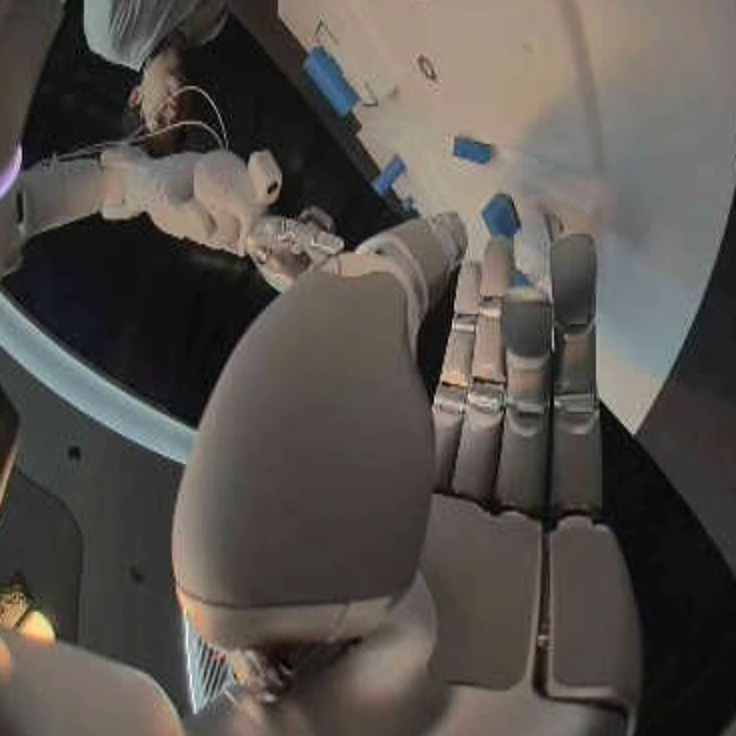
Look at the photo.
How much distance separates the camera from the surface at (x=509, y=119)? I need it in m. 0.084 m
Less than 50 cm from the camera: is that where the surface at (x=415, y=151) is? Yes
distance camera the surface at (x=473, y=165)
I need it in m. 0.141 m
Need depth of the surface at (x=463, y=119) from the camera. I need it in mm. 113 mm
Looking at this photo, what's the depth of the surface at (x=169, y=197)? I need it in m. 0.276 m
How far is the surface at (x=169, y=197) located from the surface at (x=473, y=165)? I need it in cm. 36.4 cm
